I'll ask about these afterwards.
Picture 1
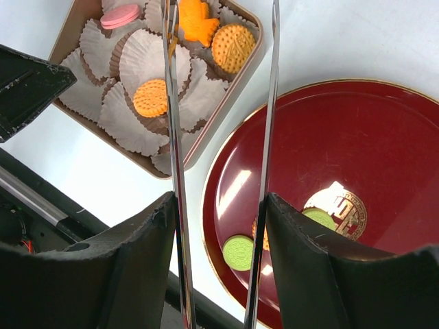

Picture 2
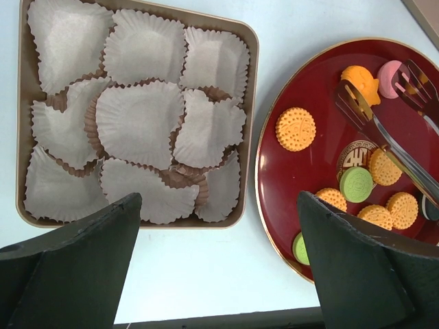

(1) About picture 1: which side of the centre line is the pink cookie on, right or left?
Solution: Left
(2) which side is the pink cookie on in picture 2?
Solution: Right
